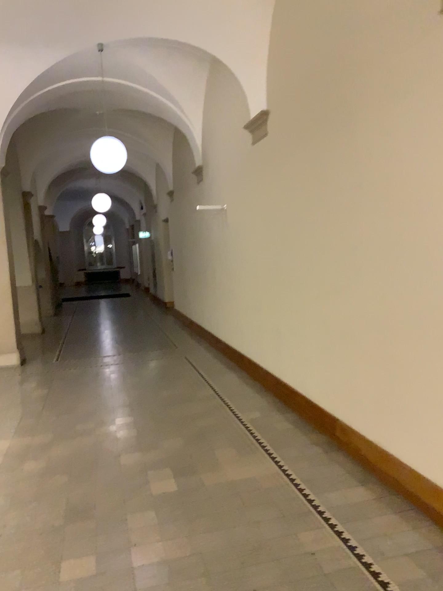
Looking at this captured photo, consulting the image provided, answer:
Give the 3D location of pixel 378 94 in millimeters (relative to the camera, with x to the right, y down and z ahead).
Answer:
(1092, -1344, 3385)

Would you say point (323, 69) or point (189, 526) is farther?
point (323, 69)

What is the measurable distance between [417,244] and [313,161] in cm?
160

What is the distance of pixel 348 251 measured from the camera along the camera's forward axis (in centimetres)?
395

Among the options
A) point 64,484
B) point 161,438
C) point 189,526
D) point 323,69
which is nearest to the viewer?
point 189,526

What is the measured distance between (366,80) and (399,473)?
2.77 m

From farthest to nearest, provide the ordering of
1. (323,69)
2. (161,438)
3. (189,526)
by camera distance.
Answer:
(161,438), (323,69), (189,526)

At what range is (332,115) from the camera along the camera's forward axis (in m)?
4.03

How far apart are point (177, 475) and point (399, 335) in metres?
2.01

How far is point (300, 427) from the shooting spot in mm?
4859

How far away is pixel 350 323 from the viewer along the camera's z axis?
4000 millimetres

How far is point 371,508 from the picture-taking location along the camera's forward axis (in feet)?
10.6

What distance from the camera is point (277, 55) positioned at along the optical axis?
16.3 ft

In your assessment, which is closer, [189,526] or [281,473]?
[189,526]

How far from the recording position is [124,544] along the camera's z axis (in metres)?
2.96

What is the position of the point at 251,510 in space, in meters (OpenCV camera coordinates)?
(0.21, 1.49, 3.31)

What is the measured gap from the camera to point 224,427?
4.81 meters

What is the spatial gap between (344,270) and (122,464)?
246 cm

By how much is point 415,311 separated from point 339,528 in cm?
144

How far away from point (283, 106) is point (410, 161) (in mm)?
2098

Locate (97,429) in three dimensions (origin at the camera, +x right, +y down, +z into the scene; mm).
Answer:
(-1238, 1405, 4898)

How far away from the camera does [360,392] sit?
3.93 m

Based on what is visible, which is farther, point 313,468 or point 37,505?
point 313,468
